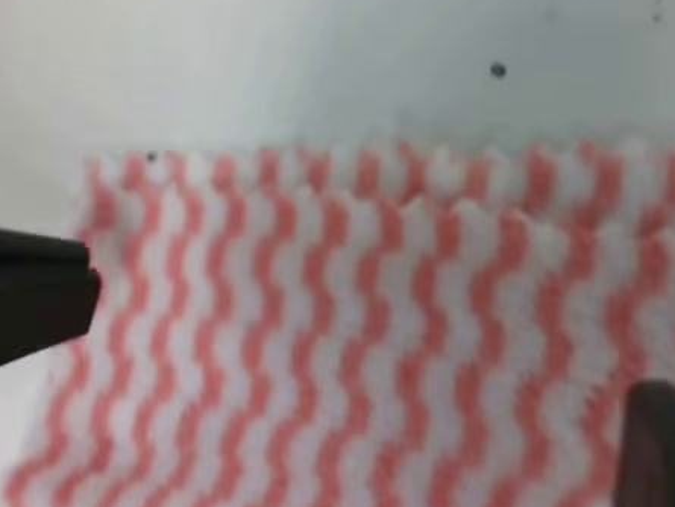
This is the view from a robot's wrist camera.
what is distance between the spot at pixel (46,216) and the spot at pixel (407,103)
Measure in millimetres. Format: JSON
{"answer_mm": 120}

Tell me if the spot at pixel (407,103) is nearer to the camera than 400mm. Format: JSON
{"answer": true}

Distance of the spot at pixel (546,270) from the lens? Measure in millimetres. Format: JSON
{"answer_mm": 199}

Range to the spot at pixel (320,125)? Measure in millimetres. Format: JSON
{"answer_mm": 239}

